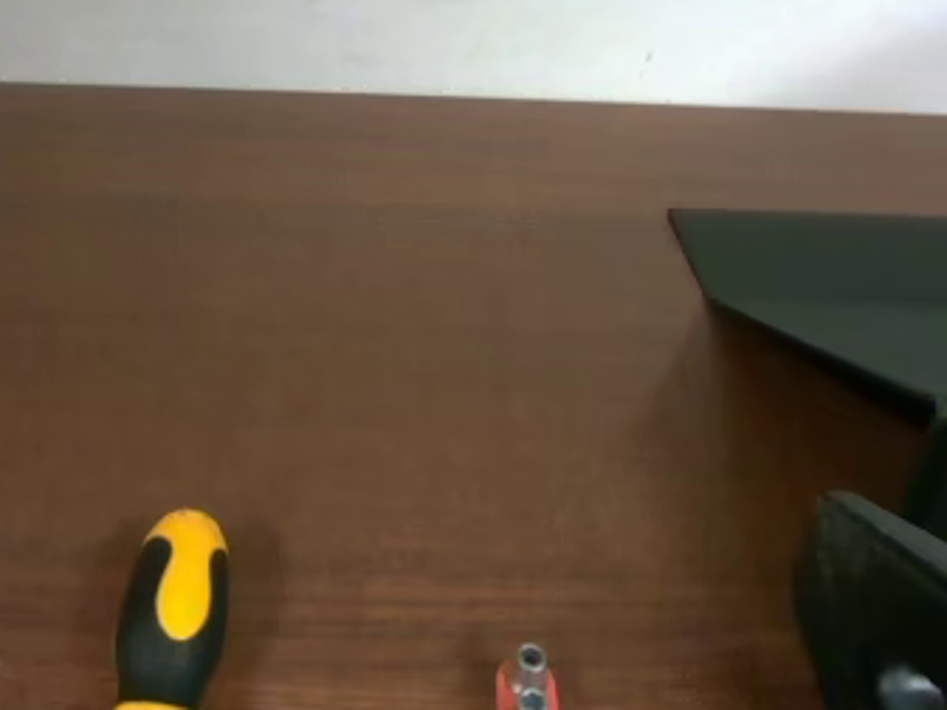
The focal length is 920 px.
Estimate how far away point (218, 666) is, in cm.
26.6
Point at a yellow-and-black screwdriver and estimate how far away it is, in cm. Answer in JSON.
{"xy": [176, 601], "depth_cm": 24.8}
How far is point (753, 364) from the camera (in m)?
0.389
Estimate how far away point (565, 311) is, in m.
0.418
